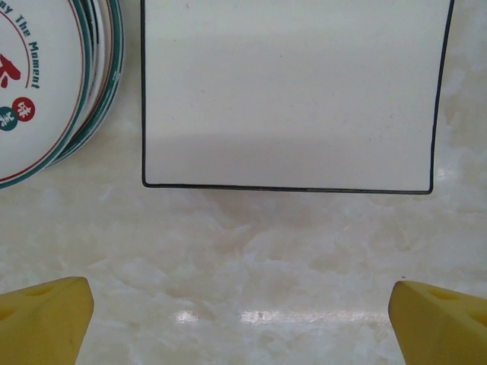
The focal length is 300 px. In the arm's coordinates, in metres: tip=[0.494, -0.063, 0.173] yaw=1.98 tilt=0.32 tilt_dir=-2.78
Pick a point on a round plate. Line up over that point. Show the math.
Round plate: at (44, 68)
Spot straight below the gripper: (237, 200)
Error right in the picture ≈ -0.131 m
Error up in the picture ≈ 0.097 m
Picture right, in the arm's axes = (cos(yaw), sin(yaw)) = (cos(1.98), sin(1.98)) = (-0.398, 0.917)
Picture up, in the arm's axes = (-sin(yaw), cos(yaw)) = (-0.917, -0.398)
Move = error right · picture right + error up · picture up = -0.131 · (-0.398, 0.917) + 0.097 · (-0.917, -0.398) = (-0.037, -0.159) m
Goal = tip + move = (0.494, -0.063) + (-0.037, -0.159) = (0.457, -0.222) m
Distance to move = √((-0.037)² + (-0.159)²) = 0.163 m
Lined up to begin with (within 0.02 m)? 0.163 ≥ 0.02, so no
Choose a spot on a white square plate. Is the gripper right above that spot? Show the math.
White square plate: at (271, 94)
Spot straight below the gripper: (237, 200)
Error right in the picture ≈ 0.026 m
Error up in the picture ≈ 0.085 m
Picture right, in the arm's axes = (cos(yaw), sin(yaw)) = (cos(1.98), sin(1.98)) = (-0.398, 0.917)
Picture up, in the arm's axes = (-sin(yaw), cos(yaw)) = (-0.917, -0.398)
Move = error right · picture right + error up · picture up = 0.026 · (-0.398, 0.917) + 0.085 · (-0.917, -0.398) = (-0.088, -0.010) m
Goal = tip + move = (0.494, -0.063) + (-0.088, -0.010) = (0.406, -0.073) m
Distance to move = √((-0.088)² + (-0.010)²) = 0.089 m
Lined up (within 0.02 m)? 0.089 ≥ 0.02, so no
